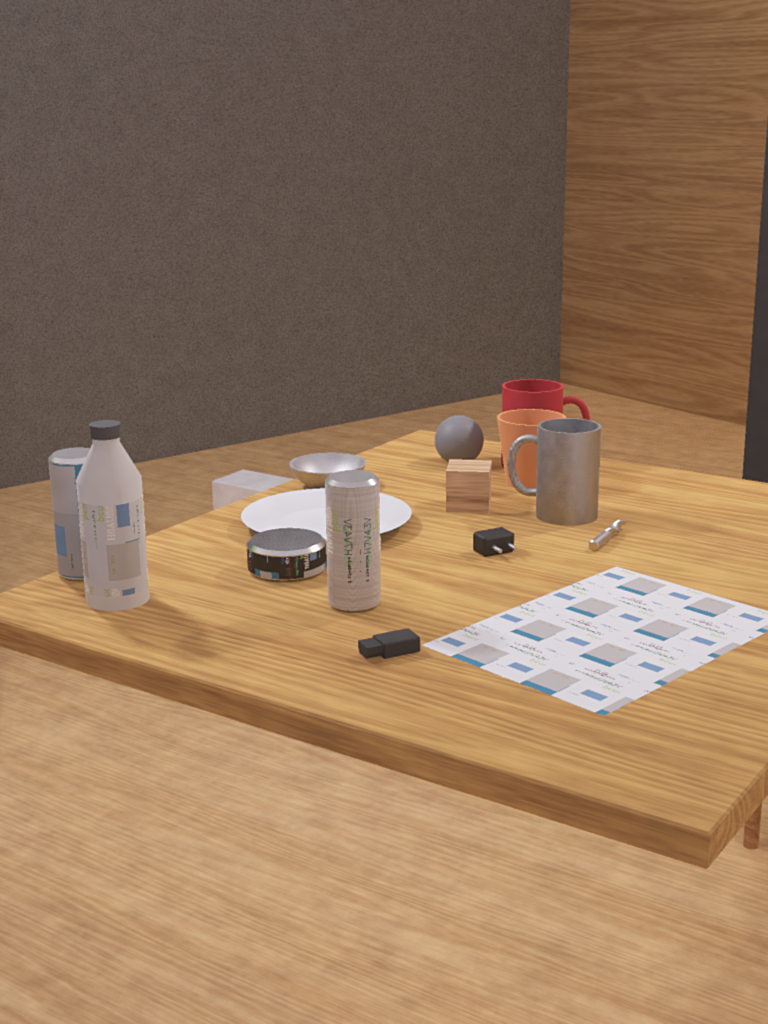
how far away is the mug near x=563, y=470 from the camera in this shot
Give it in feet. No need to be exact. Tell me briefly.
The mug near x=563, y=470 sits 5 ft from the camera.
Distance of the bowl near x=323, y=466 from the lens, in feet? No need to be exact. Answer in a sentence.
Looking through the camera, the bowl near x=323, y=466 is about 6 ft away.
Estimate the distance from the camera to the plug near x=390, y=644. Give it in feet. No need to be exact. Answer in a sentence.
The photo places the plug near x=390, y=644 at a depth of 4 ft.
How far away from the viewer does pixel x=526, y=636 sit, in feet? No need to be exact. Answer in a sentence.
Relative to the camera, pixel x=526, y=636 sits at a depth of 4 ft.
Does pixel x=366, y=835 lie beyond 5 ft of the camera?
yep
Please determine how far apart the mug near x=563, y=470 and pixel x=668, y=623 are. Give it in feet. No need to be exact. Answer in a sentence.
The vector from the mug near x=563, y=470 to pixel x=668, y=623 has a length of 1 ft.
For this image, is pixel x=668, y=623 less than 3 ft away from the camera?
nope
